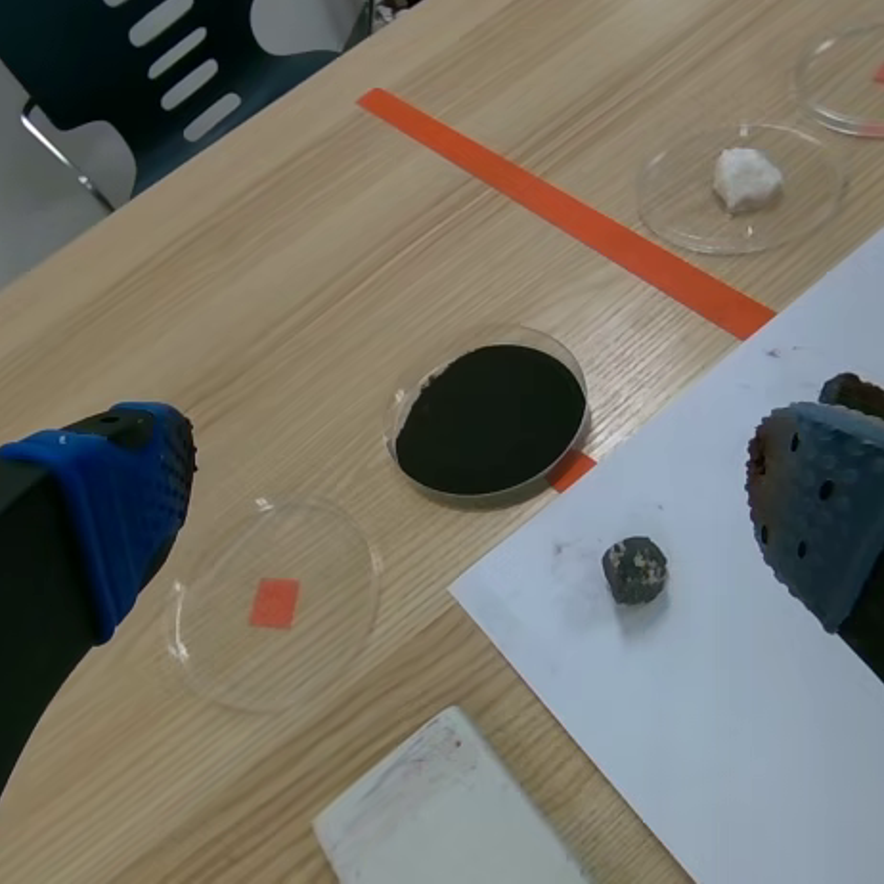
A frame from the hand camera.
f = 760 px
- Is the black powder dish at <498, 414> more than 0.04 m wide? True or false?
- true
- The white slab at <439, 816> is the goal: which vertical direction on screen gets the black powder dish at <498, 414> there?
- down
